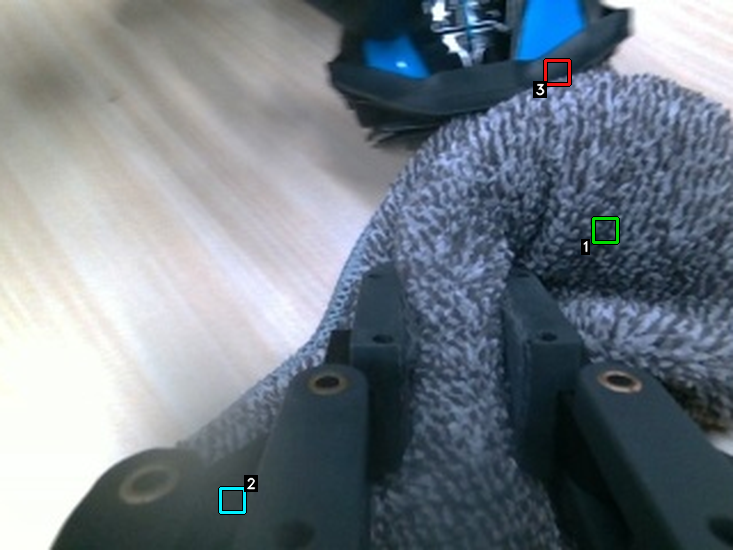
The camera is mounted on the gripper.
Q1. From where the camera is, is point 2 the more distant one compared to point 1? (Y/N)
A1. N.

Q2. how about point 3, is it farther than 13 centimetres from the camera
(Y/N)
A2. N.

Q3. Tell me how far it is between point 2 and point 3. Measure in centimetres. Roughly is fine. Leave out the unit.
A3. 9

